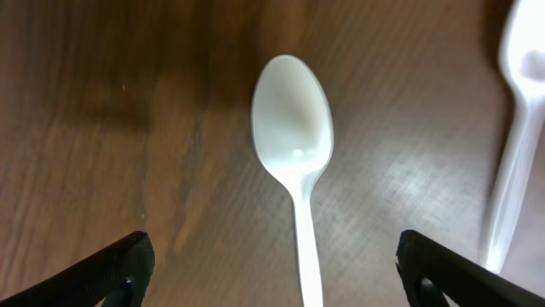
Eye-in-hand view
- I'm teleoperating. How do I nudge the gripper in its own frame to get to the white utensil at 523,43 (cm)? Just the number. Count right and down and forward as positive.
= (10.8, -6.5, 5.4)
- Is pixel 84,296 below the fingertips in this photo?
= Yes
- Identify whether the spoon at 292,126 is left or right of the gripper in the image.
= right
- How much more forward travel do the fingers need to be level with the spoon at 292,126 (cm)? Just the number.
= 5.3
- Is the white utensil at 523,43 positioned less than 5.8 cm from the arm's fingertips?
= No
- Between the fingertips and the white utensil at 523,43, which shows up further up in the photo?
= The white utensil at 523,43
